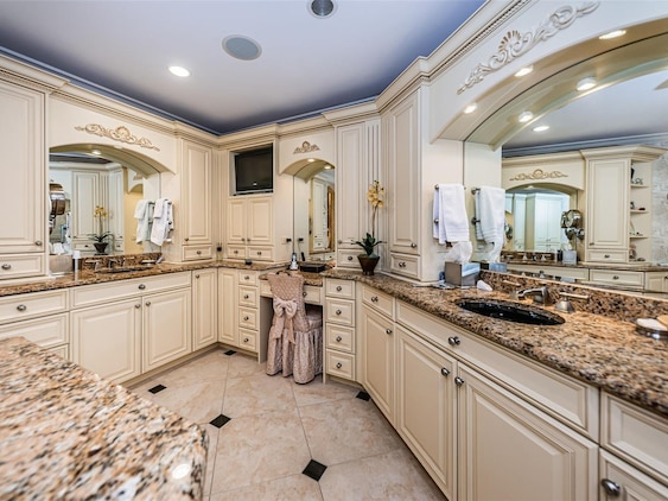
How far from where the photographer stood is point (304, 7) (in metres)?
1.64

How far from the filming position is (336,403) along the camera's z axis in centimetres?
217

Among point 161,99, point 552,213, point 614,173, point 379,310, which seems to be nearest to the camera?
point 614,173

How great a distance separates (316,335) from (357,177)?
145 centimetres

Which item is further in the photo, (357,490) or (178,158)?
(178,158)

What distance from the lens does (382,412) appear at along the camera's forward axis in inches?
76.1

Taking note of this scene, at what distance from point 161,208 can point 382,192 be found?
2218 millimetres

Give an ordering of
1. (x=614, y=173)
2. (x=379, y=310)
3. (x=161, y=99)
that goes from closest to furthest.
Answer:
(x=614, y=173), (x=379, y=310), (x=161, y=99)

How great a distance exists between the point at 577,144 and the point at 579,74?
311 mm

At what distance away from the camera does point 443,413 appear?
133 centimetres

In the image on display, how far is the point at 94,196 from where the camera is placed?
2.66 meters

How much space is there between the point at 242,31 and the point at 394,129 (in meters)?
1.24

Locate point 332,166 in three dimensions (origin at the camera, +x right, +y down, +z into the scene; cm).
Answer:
(-2, -88, 297)

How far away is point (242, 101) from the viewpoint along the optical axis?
2710 millimetres

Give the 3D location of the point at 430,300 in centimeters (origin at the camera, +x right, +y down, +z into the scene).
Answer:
(49, 26, 149)

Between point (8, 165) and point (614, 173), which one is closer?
point (614, 173)

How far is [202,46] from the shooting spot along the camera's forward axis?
194cm

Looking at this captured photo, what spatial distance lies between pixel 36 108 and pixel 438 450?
3270 millimetres

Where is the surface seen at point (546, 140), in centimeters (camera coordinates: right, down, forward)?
(115, -60, 159)

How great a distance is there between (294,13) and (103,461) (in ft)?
7.04

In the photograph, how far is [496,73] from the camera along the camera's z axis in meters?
1.47

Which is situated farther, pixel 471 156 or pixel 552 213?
pixel 471 156

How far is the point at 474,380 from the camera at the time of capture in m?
1.16
